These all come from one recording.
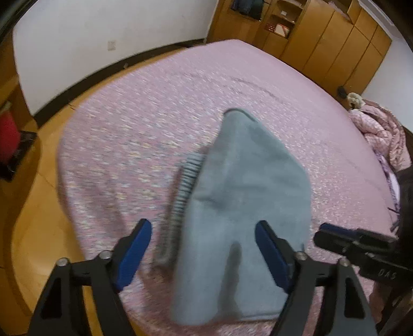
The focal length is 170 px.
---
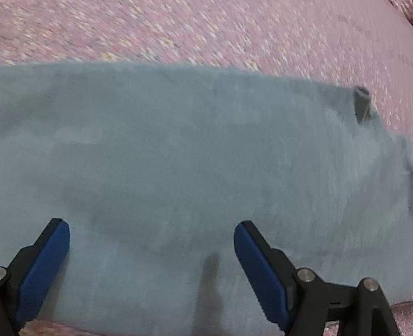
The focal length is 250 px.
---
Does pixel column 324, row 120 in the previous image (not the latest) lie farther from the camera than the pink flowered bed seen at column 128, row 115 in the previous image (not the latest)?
yes
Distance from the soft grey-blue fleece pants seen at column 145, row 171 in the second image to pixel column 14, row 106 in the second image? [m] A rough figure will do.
About 0.09 m apart.
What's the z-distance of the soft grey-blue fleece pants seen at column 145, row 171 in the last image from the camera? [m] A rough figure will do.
About 0.12 m.
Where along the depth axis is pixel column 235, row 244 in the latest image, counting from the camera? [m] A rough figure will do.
Pixel column 235, row 244 in the latest image sits about 0.11 m away.
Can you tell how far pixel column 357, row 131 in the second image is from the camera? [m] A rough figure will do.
Around 0.17 m.
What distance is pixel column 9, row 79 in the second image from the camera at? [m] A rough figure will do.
Roughly 0.11 m from the viewpoint.
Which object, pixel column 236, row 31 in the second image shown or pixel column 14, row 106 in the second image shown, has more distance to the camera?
I think pixel column 236, row 31 in the second image shown.
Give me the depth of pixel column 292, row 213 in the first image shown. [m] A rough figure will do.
Maybe 0.16 m.
